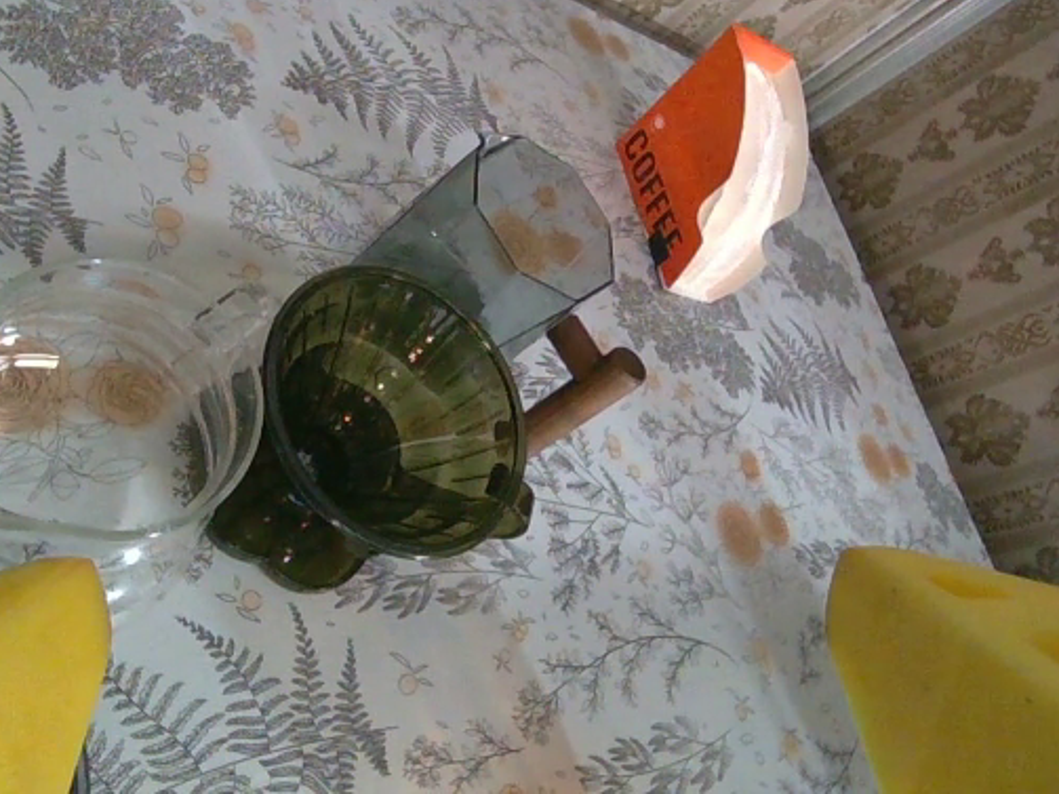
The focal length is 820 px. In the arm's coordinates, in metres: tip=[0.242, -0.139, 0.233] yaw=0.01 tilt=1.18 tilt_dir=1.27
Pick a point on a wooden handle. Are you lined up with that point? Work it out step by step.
Wooden handle: at (582, 394)
Where the gripper would land if lowered vertically: (14, 766)
Offset right in the image ≈ 0.173 m
Offset up in the image ≈ 0.145 m
Image right, in the arm's axes = (cos(yaw), sin(yaw)) = (cos(0.01), sin(0.01)) = (1.000, 0.010)
Image up, in the arm's axes = (-sin(yaw), cos(yaw)) = (-0.010, 1.000)
Move = offset right · image right + offset up · image up = 0.173 · (1.000, 0.010) + 0.145 · (-0.010, 1.000) = (0.172, 0.147) m
New position = tip + move = (0.242, -0.139) + (0.172, 0.147) = (0.414, 0.008) m
Distance to move = √(0.172² + 0.147²) = 0.226 m
Lined up (within 0.02 m)? 0.226 ≥ 0.02, so no
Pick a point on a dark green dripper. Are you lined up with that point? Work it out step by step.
Dark green dripper: at (392, 415)
Where the gripper would land if lowered vertically: (14, 766)
Offset right in the image ≈ 0.098 m
Offset up in the image ≈ 0.126 m
Image right, in the arm's axes = (cos(yaw), sin(yaw)) = (cos(0.01), sin(0.01)) = (1.000, 0.010)
Image up, in the arm's axes = (-sin(yaw), cos(yaw)) = (-0.010, 1.000)
Move = offset right · image right + offset up · image up = 0.098 · (1.000, 0.010) + 0.126 · (-0.010, 1.000) = (0.097, 0.127) m
New position = tip + move = (0.242, -0.139) + (0.097, 0.127) = (0.339, -0.012) m
Distance to move = √(0.097² + 0.127²) = 0.160 m
Lined up (within 0.02 m)? 0.160 ≥ 0.02, so no
